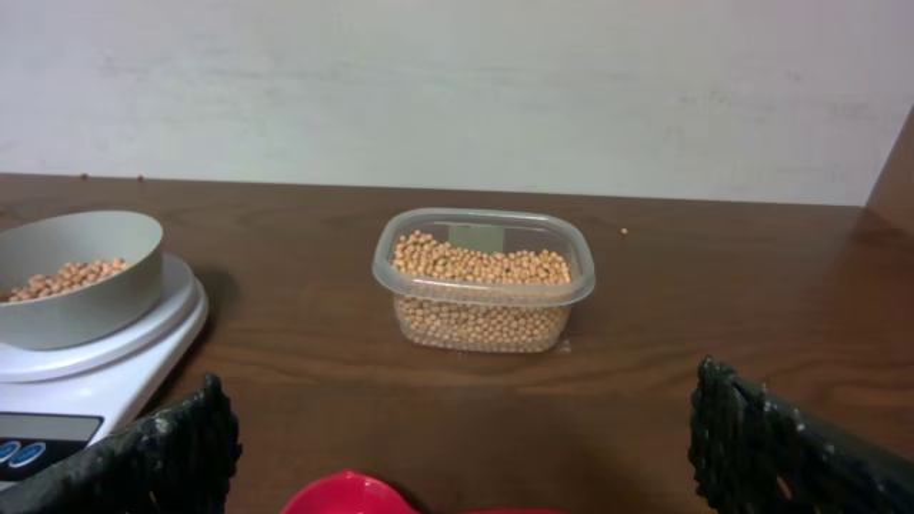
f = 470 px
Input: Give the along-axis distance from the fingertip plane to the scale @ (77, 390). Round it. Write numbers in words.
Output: Six inches
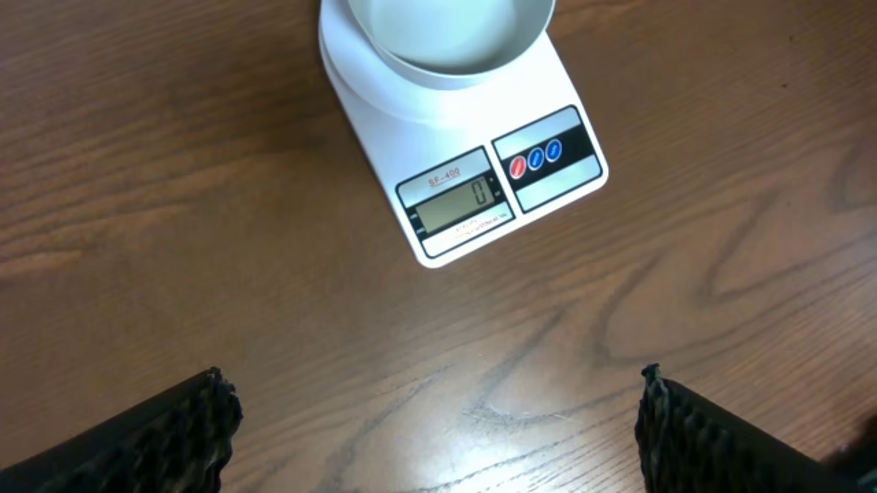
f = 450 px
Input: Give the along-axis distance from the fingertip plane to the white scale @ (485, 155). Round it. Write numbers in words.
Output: Nine inches
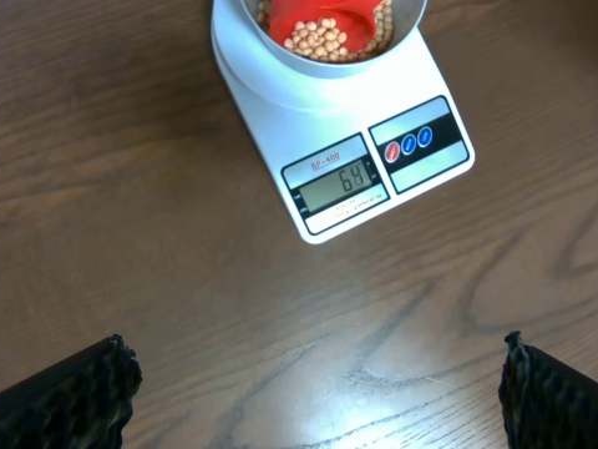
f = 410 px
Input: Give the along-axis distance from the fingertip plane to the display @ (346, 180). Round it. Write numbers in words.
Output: Nine inches
